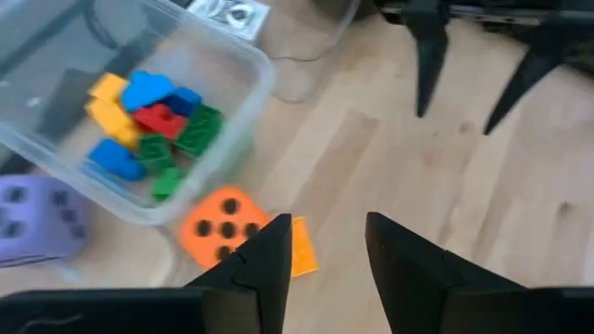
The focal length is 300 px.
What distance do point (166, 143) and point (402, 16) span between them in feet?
0.938

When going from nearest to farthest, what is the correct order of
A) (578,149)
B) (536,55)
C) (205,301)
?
1. (205,301)
2. (536,55)
3. (578,149)

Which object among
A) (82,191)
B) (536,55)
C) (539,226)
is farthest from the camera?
(539,226)

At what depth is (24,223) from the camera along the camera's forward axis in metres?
0.276

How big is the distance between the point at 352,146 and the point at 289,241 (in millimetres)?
345

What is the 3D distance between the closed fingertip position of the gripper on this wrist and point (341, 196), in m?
0.292

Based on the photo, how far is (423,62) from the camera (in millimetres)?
230

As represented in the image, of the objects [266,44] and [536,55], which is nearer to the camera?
[536,55]

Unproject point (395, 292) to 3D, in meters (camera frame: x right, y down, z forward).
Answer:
(0.026, 0.033, 0.080)

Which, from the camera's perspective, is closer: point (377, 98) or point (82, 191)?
point (82, 191)

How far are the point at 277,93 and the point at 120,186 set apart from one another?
24.3cm

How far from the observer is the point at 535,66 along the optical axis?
0.191 m

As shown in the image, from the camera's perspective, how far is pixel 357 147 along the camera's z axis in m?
0.425

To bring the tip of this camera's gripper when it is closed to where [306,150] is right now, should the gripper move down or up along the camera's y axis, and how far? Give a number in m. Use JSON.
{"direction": "up", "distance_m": 0.046}

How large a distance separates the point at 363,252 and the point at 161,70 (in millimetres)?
380

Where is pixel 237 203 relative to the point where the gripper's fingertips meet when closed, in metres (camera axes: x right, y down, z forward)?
(-0.073, 0.015, 0.194)

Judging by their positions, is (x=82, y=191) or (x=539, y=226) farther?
(x=539, y=226)

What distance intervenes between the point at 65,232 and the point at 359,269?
0.326 meters

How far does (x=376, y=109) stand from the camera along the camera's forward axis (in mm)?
449

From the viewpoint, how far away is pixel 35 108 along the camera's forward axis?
340mm

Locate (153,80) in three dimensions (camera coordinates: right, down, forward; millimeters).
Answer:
(-189, -117, 388)

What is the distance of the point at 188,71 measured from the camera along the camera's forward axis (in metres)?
0.440

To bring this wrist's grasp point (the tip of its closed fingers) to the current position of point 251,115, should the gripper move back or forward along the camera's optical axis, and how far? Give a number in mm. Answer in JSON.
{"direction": "forward", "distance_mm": 158}

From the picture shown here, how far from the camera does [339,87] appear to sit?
0.456 meters

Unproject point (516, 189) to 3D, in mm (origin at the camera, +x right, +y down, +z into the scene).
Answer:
(311, 28, 426)

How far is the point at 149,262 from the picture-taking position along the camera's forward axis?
13.68 inches

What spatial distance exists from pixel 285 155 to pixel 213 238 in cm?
16.3
